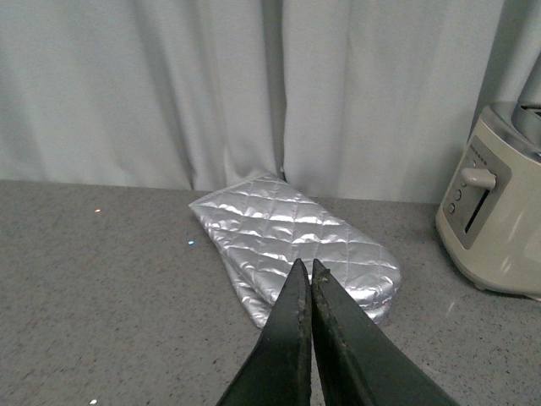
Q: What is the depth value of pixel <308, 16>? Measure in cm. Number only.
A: 38.1
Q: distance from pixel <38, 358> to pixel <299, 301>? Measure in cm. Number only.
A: 35.1
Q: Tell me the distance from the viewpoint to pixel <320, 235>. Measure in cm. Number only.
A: 41.6
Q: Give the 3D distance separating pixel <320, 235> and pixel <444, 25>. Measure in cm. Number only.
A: 28.2
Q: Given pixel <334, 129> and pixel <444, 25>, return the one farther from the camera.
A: pixel <334, 129>
